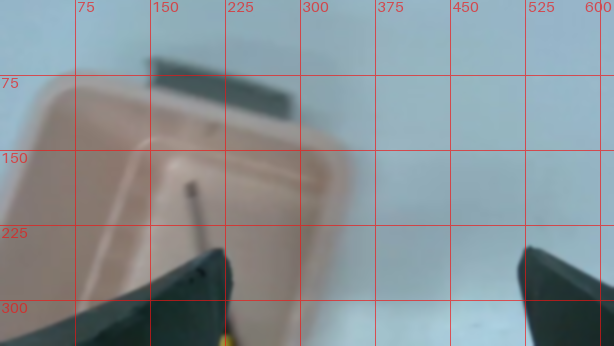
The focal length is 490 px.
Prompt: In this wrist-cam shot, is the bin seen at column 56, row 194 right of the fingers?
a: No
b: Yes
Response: a

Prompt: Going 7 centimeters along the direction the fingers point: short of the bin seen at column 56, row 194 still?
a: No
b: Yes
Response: b

